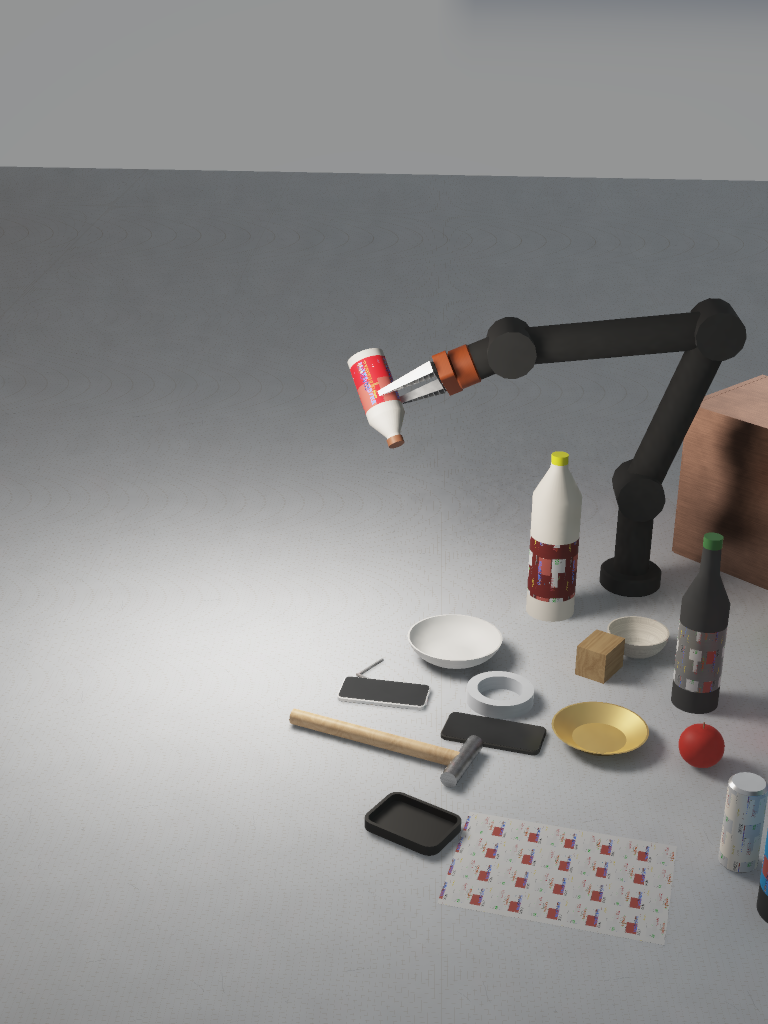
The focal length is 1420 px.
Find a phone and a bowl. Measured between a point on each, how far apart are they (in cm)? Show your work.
Phone: at (384, 693), depth: about 234.4 cm
Bowl: at (454, 640), depth: about 251.4 cm
Difference in the image plane: about 14.3 cm
Depth difference = 251.4 - 234.4 = 17.0 cm
Distance = sqrt(difference in the image plane^2 + depth difference^2) = sqrt(14.3^2 + 17.0^2) = 22.2 cm
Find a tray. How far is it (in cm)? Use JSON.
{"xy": [413, 823], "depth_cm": 203.2}
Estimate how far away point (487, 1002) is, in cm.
171.5
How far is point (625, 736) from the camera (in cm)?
224.3
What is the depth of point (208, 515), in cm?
300.6
